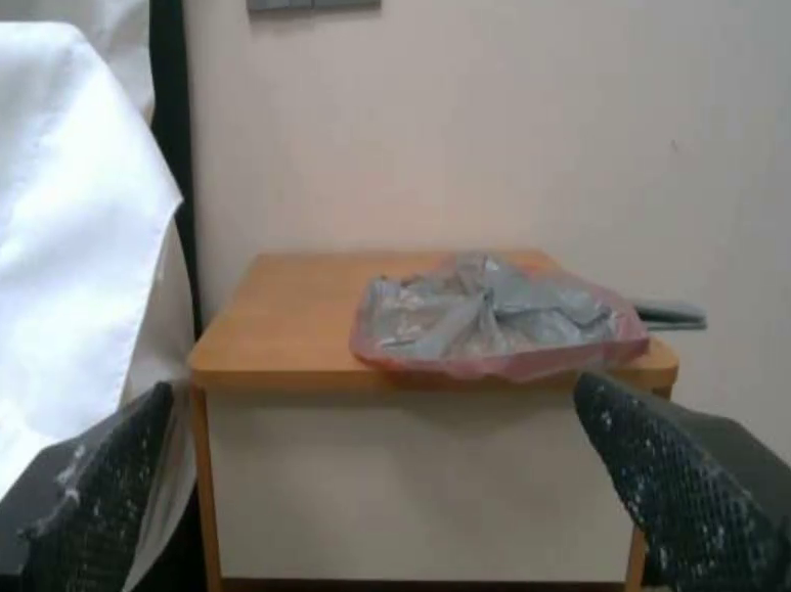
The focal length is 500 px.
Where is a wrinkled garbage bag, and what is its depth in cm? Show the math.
Pixel: (482, 316)
Endpoints: (359, 309), (643, 325)
Apparent span = √((643 - 359)² + (325 - 309)²) = 284 px
Actual span ≈ 23.8 cm
Distance from the camera = focal length × actual span / apparent span = 500 × 23.8 / 284 = 41.9 cm
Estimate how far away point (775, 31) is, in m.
0.629
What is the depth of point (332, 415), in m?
0.424
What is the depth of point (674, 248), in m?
0.706
